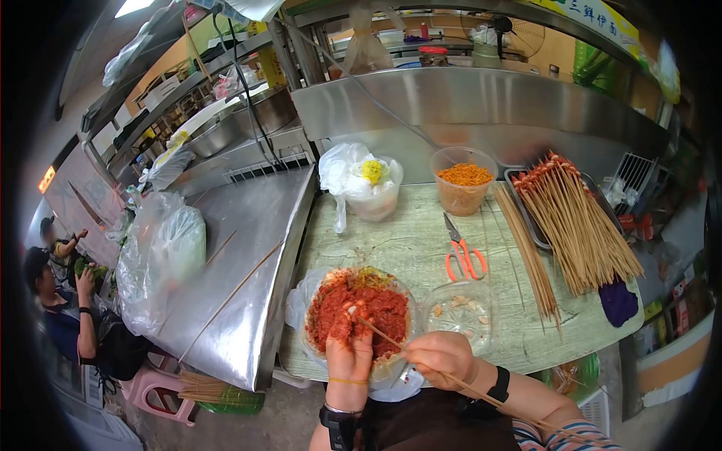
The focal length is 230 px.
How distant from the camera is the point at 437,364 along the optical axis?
213 mm

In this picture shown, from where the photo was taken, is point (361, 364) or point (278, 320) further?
point (278, 320)

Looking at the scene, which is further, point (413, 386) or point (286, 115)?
point (286, 115)

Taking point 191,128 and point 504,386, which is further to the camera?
point 191,128

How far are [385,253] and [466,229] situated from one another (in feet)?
0.70

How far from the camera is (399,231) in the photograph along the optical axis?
0.58m

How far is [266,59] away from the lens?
0.62 meters

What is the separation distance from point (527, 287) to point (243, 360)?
60.0 centimetres

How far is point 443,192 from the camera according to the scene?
0.54m

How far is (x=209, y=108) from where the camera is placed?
0.99m

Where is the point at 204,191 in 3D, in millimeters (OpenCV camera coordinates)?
(-667, -187, 729)

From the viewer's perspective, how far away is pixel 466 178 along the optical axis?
1.711 feet

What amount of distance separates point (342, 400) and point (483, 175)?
22.09 inches

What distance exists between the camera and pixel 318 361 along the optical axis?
1.204 feet

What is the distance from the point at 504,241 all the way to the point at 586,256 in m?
0.22

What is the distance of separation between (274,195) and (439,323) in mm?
514

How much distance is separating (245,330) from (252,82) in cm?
253.6

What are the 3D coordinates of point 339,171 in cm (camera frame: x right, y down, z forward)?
(-7.4, -15.2, 50.6)

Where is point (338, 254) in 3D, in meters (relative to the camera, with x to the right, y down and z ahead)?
(-0.084, 0.041, 0.575)

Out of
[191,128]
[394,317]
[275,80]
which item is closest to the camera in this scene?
[394,317]

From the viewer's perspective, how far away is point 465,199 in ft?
1.68

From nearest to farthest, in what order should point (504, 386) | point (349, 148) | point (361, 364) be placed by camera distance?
point (504, 386) < point (361, 364) < point (349, 148)

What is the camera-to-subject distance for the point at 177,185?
0.75 meters
